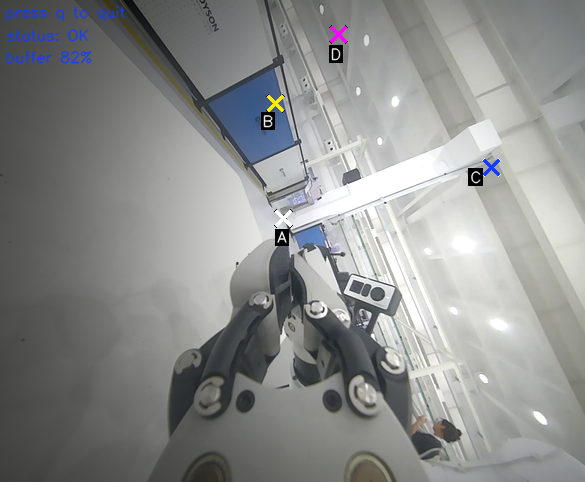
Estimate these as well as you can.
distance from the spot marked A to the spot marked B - 2.11 m.
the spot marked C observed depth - 2.92 m.
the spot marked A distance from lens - 3.80 m.
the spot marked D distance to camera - 4.33 m.
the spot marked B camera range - 1.84 m.
